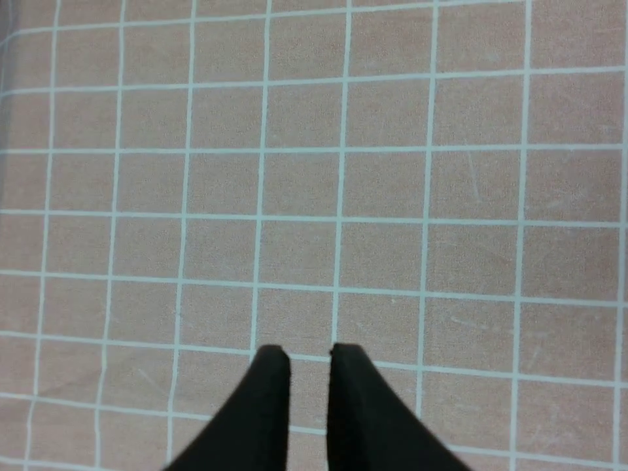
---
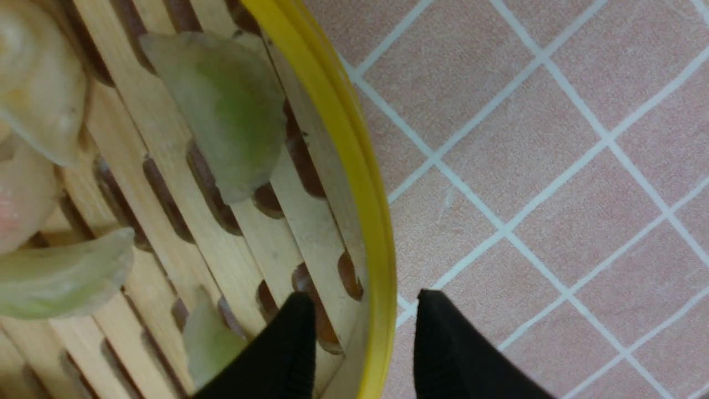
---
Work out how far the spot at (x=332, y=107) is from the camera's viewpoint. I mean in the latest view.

About 10.9 cm.

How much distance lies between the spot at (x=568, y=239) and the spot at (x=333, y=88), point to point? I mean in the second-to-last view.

That's roughly 14.5 cm.

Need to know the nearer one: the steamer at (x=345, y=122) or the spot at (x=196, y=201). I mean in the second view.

The steamer at (x=345, y=122), it seems.

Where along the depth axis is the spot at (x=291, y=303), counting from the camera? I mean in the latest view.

10.8 cm or so.

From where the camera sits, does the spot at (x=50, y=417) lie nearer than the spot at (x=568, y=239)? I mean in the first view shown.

No.

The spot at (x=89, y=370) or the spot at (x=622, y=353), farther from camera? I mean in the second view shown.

It's the spot at (x=622, y=353).

